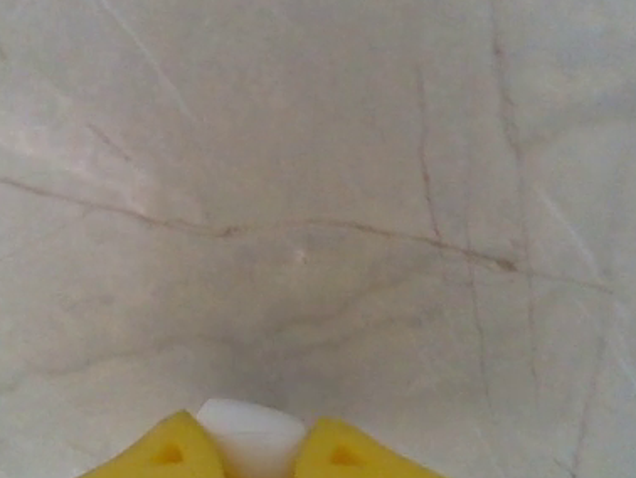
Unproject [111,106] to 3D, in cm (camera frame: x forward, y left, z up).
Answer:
(7.6, 2.4, 1.6)

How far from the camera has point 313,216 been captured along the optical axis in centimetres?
8.4

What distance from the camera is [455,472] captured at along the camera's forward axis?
0.361 feet

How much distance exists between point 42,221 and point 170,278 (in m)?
0.019

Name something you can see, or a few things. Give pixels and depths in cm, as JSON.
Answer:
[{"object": "white earbud", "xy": [253, 450], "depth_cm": 8.5}]

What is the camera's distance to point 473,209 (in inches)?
3.29

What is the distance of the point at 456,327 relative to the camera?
0.307 ft

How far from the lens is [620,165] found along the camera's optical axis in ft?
0.264

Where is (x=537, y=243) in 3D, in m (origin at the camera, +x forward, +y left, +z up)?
(0.086, -0.027, 0.000)

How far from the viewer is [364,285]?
3.54 inches

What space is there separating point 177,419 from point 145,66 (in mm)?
46

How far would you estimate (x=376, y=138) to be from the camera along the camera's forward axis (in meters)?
0.078

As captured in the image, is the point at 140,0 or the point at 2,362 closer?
the point at 140,0

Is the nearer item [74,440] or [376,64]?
[376,64]

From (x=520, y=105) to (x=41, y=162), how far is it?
0.189 ft

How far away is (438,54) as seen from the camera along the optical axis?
7.3 centimetres

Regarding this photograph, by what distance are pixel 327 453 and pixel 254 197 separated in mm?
33
